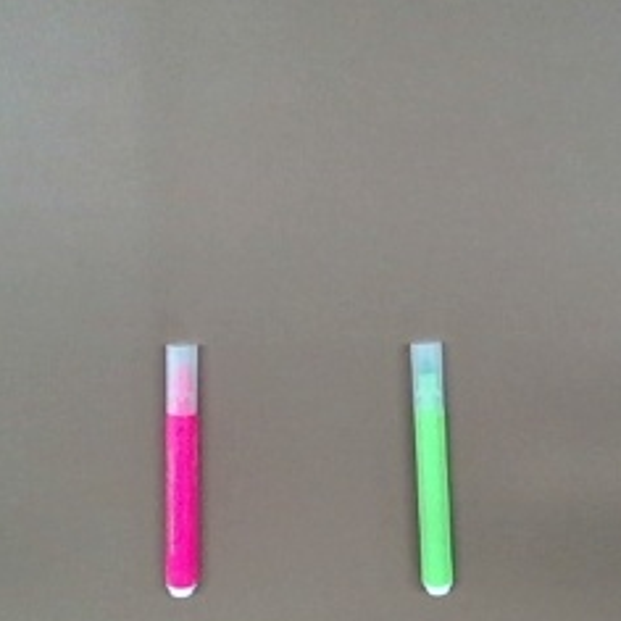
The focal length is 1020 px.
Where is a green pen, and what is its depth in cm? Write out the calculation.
Location: (424, 353)
Endpoints: (426, 342), (438, 595)
Size in the image = √((438 - 426)² + (595 - 342)²) = 253 px
Real size ≈ 13.2 cm
Depth = focal length × real size / size in the image = 1020 × 13.2 / 253 = 53.2 cm
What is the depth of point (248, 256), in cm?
51.5
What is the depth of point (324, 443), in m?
0.528
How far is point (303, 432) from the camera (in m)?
0.527
